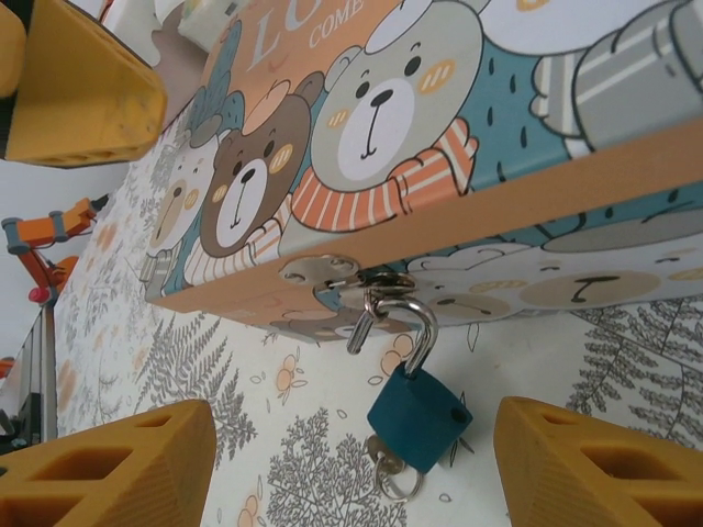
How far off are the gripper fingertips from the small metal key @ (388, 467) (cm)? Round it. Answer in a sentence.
The distance from the fingertips to the small metal key @ (388, 467) is 6 centimeters.

